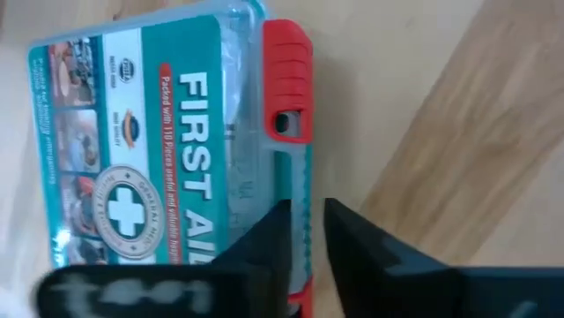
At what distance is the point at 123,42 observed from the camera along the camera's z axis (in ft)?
0.34

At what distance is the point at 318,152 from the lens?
0.13 metres

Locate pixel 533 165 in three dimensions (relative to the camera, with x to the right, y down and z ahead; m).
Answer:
(0.092, 0.001, 0.104)

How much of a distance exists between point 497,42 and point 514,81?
0.050ft

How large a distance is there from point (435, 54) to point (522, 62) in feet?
0.09

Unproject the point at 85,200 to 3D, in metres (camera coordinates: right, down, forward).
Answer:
(-0.085, 0.016, 0.121)

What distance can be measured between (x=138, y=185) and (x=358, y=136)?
92 millimetres

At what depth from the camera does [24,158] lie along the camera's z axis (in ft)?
0.71

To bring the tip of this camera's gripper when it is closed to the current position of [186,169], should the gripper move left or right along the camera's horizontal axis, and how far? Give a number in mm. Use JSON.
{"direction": "left", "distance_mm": 44}

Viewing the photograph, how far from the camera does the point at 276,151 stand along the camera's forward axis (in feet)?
0.31

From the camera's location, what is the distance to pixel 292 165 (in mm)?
96

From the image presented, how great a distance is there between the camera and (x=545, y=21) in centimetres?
9.7

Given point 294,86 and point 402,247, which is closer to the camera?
point 402,247

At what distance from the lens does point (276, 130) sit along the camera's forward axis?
0.310 ft

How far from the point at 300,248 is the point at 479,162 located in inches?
3.02

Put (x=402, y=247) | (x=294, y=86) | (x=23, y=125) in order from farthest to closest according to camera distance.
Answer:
(x=23, y=125), (x=294, y=86), (x=402, y=247)

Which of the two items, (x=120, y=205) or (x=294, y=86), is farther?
(x=120, y=205)

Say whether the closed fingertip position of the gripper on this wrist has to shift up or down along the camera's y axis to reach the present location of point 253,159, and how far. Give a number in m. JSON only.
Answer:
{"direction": "up", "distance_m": 0.020}

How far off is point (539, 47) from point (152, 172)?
5.70 inches

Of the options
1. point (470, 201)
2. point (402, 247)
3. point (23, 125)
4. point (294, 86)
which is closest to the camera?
point (402, 247)

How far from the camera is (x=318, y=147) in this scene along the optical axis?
0.13 m

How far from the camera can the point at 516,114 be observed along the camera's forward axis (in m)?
0.10

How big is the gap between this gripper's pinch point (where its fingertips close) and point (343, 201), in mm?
28

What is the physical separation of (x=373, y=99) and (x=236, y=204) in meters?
0.07

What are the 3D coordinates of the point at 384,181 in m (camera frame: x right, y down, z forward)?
(0.044, 0.008, 0.123)

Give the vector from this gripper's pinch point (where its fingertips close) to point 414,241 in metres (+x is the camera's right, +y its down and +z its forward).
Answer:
(0.046, 0.015, 0.013)

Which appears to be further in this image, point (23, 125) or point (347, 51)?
point (23, 125)
